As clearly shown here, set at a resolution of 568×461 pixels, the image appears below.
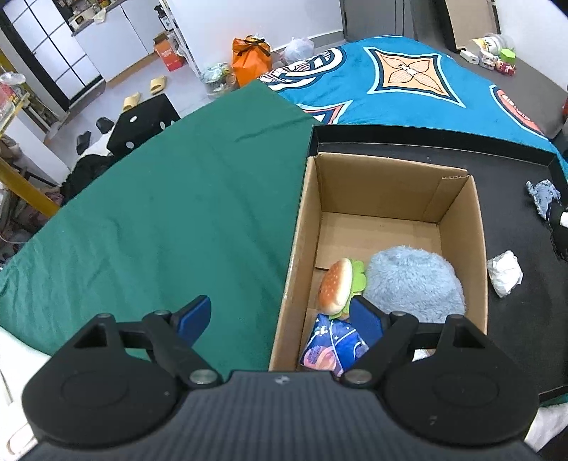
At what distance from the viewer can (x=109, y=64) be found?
1.56 meters

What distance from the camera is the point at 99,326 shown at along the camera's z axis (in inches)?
2.98

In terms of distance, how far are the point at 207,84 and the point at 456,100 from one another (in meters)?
1.10

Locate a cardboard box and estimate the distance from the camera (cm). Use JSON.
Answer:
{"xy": [478, 227], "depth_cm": 16.0}

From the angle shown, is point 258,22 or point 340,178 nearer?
point 340,178

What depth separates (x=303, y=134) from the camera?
14.38 inches

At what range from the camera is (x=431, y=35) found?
45.5cm

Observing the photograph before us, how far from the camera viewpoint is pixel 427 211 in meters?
0.24

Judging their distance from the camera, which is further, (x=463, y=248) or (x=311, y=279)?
(x=311, y=279)

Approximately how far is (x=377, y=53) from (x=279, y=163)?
346 mm

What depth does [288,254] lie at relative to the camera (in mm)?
294

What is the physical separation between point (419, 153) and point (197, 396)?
0.35 m

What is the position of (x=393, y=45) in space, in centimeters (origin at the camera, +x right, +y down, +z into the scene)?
(24.4, -41.3, 42.5)

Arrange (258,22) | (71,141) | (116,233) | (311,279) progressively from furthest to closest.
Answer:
(71,141) → (258,22) → (116,233) → (311,279)

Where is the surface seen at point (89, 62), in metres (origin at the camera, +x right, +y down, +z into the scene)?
(-1.921, -1.743, 1.683)

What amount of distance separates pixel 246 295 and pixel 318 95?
33.9 cm

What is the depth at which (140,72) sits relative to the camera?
168.6cm

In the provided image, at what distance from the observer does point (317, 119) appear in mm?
375
